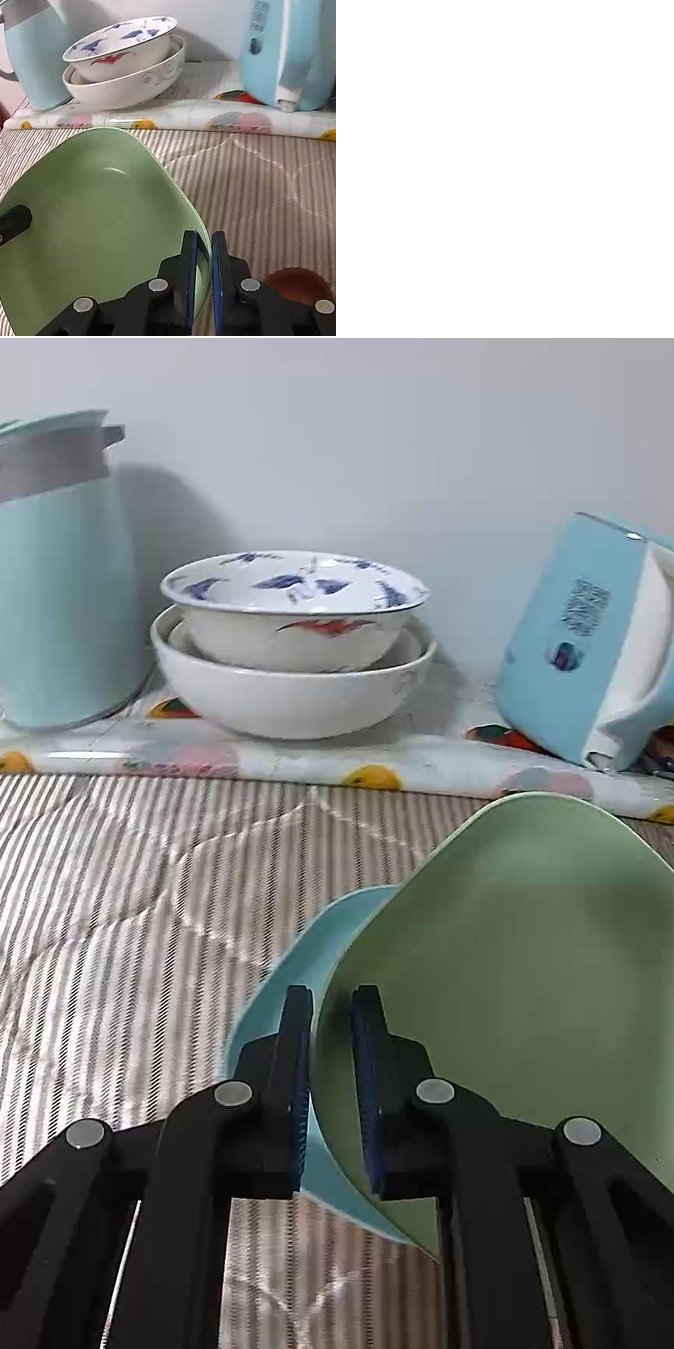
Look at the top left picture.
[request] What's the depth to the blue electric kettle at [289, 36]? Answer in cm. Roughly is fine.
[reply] 17 cm
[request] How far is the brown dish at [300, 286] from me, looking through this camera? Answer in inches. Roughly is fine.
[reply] 6 in
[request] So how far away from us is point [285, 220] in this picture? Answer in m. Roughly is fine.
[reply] 0.22 m
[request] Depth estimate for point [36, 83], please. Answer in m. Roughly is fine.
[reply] 0.38 m
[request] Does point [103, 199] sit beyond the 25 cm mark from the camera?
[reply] no
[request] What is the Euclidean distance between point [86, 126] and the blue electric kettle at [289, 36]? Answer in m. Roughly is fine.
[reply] 0.30 m
